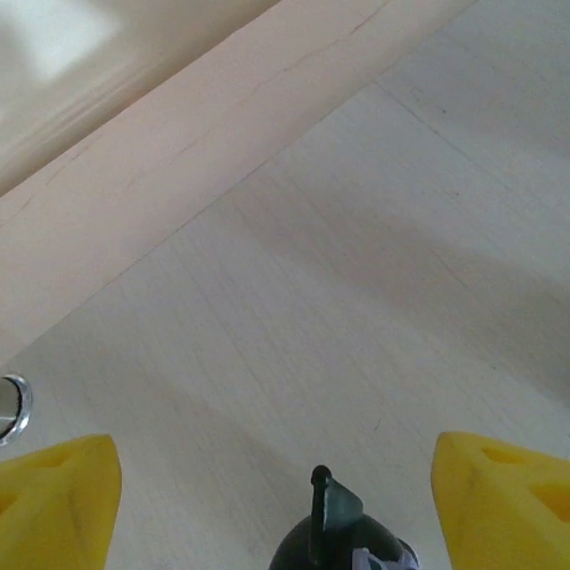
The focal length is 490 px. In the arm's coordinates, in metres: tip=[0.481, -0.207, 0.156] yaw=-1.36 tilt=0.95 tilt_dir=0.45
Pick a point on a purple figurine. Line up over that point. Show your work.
Purple figurine: at (341, 545)
Going straight down, the gripper lands at: (346, 482)
Gap right in the image ≈ 0.007 m
Gap up in the image ≈ -0.016 m
Image right, in the arm's axes = (cos(yaw), sin(yaw)) = (cos(-1.36), sin(-1.36)) = (0.209, -0.978)
Image up, in the arm's axes = (-sin(yaw), cos(yaw)) = (0.978, 0.209)
Move = gap right * image right + gap up * image up = 0.007 * (0.209, -0.978) + (-0.016) * (0.978, 0.209) = (-0.014, -0.010) m
New position = tip + move = (0.481, -0.207) + (-0.014, -0.010) = (0.467, -0.217) m
Distance to move = sqrt((-0.014)^2 + (-0.010)^2) = 0.017 m
Lined up before the move (within 0.02 m)? 0.017 < 0.02, so yes
